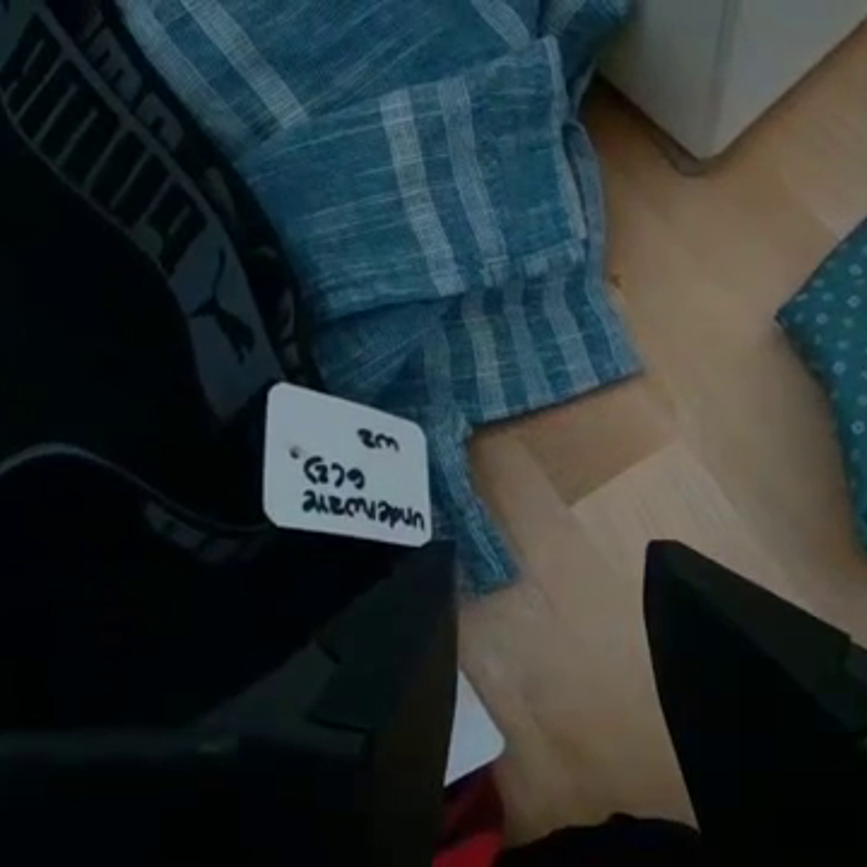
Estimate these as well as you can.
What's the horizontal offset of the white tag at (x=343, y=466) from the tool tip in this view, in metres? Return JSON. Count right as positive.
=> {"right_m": -0.044}
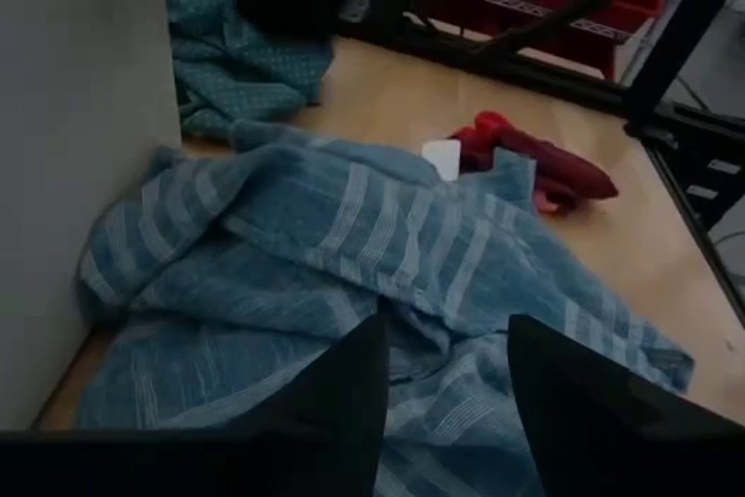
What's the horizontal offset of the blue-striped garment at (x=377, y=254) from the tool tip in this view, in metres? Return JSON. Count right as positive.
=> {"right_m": -0.023}
